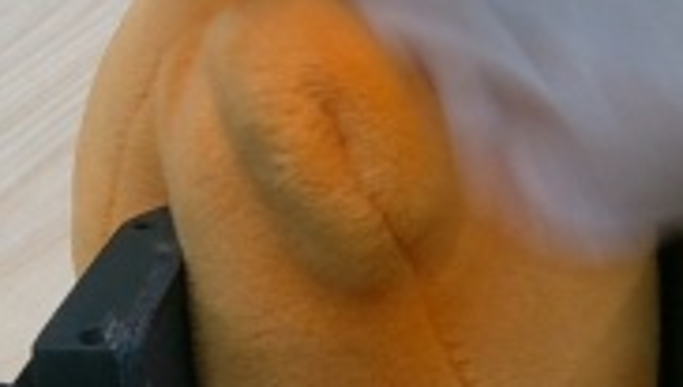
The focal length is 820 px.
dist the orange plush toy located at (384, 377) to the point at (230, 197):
23 mm.
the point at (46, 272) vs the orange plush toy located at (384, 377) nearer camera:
The orange plush toy located at (384, 377).
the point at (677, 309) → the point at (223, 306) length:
49 mm.
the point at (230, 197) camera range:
81 mm.
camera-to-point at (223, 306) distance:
82 mm.
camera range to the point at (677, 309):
89 mm.
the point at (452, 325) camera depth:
80 mm.
